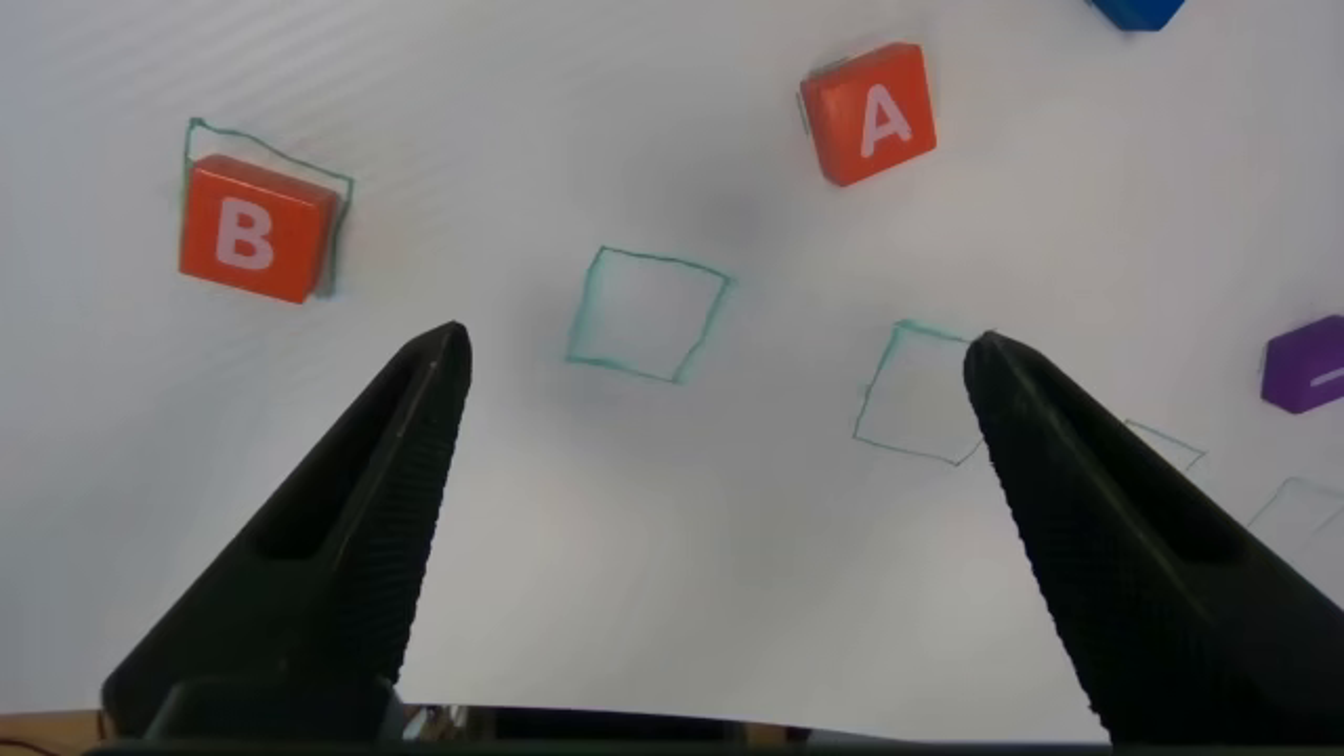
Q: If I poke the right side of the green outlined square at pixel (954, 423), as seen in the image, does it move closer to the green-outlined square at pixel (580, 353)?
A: yes
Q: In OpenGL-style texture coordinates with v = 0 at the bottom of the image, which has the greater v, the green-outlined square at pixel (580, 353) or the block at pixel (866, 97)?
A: the block
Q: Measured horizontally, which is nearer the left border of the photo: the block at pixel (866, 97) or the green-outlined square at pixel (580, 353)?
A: the green-outlined square
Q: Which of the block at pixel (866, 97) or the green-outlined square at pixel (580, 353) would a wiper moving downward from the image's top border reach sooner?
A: the block
